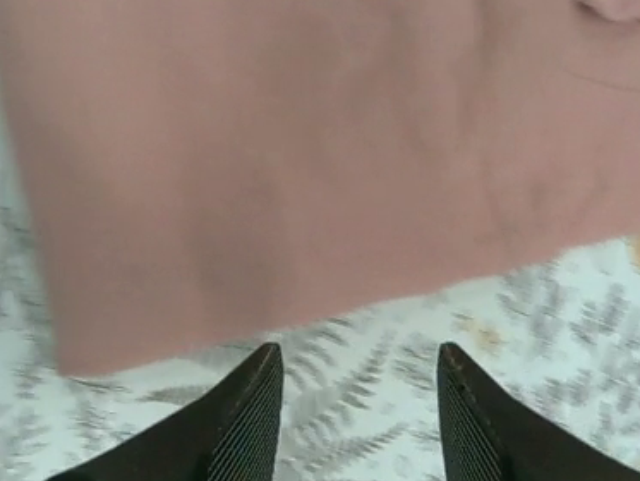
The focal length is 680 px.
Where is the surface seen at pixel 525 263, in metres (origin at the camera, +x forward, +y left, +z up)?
(0.293, -0.091, -0.010)

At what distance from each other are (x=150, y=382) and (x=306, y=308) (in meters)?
0.063

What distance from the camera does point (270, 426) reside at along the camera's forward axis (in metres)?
0.131

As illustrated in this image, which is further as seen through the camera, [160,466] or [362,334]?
[362,334]

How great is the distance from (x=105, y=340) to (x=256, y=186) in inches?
2.93

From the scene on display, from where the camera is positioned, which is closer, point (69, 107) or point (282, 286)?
point (69, 107)

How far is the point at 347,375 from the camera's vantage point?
275 millimetres

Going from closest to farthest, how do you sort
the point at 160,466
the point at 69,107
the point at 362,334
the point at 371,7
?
the point at 160,466, the point at 69,107, the point at 371,7, the point at 362,334

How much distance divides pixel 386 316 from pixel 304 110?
93 millimetres

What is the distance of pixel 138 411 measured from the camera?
0.249 m

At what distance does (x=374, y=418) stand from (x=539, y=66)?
0.532 ft

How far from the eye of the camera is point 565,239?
297 millimetres

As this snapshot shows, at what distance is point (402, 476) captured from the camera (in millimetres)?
292

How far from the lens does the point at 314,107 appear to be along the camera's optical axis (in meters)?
0.234

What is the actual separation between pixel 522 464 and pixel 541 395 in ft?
0.814

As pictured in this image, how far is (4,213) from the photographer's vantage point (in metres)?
0.225

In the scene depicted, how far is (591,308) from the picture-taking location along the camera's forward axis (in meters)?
0.311

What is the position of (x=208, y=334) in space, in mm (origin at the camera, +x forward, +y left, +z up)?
(245, 40, -34)

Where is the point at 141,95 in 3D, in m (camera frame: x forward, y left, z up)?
(0.208, 0.053, 0.043)

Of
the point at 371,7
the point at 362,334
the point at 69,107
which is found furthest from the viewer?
the point at 362,334

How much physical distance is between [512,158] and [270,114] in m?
0.109

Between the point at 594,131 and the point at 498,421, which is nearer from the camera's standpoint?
the point at 498,421

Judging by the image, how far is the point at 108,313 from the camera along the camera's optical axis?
22.9 cm
